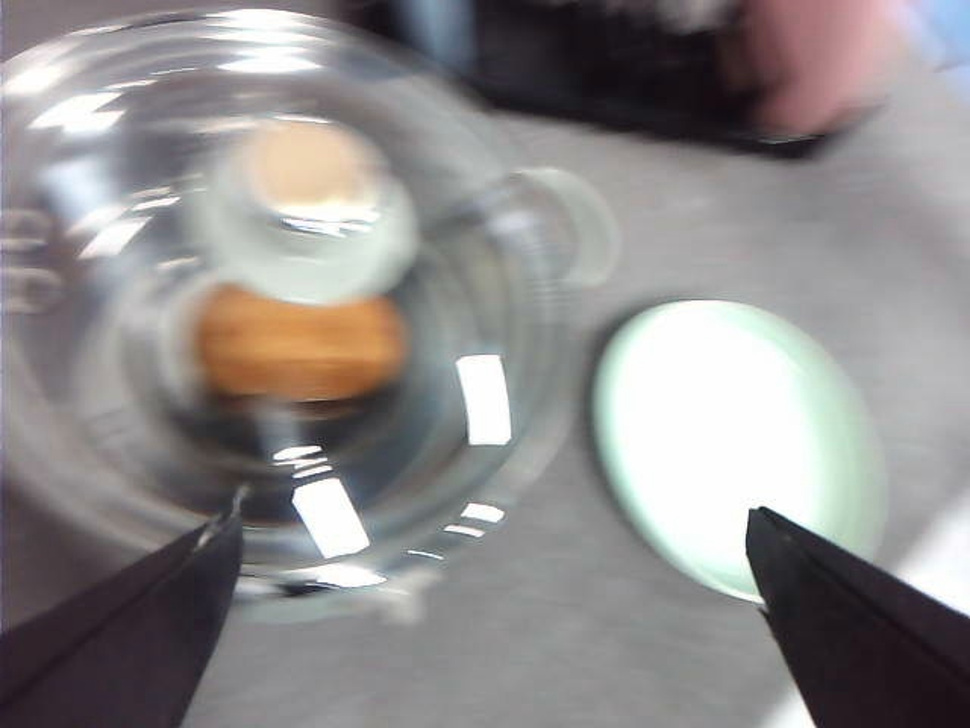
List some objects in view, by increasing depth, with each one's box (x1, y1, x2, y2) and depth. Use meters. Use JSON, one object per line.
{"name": "clear glass bowl", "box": [3, 11, 614, 596], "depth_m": 0.288}
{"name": "light green plate", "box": [593, 300, 885, 601], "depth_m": 0.483}

